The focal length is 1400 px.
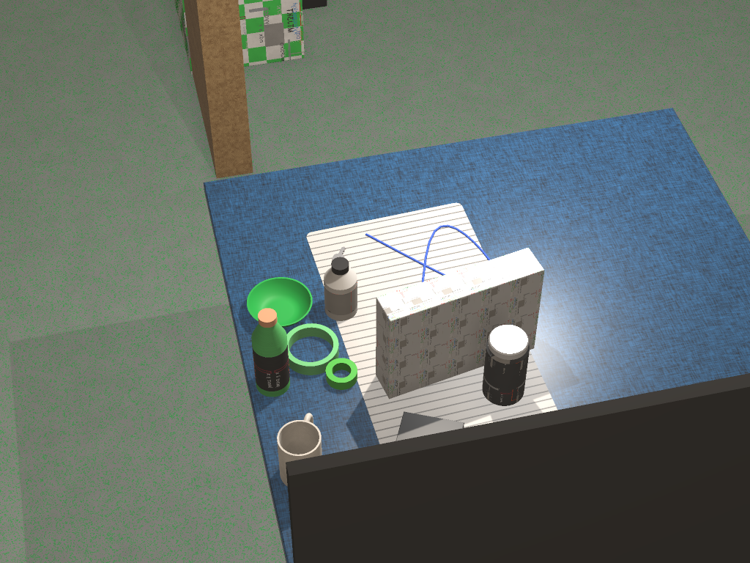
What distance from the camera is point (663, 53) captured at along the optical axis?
4.316m

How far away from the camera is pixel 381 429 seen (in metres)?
2.279

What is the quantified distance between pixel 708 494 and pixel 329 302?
2.548 feet

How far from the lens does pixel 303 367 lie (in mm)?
2342

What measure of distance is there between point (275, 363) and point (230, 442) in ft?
3.658

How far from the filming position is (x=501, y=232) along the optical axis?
2.579 m

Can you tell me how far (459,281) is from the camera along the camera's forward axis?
2.230m

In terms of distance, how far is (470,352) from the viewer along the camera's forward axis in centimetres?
232.4

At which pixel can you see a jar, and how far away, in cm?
[505, 365], 222.6 cm

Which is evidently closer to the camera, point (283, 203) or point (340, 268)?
point (340, 268)

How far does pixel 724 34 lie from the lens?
172.51 inches

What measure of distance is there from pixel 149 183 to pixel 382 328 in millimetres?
1850

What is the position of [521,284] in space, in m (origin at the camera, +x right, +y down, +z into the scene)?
(0.235, 0.004, 2.248)

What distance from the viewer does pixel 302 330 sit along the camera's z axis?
2.394 metres

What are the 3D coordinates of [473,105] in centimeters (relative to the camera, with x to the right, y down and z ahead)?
(29.1, -51.8, 415.1)

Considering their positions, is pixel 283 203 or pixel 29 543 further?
pixel 29 543

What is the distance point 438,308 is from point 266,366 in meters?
0.297
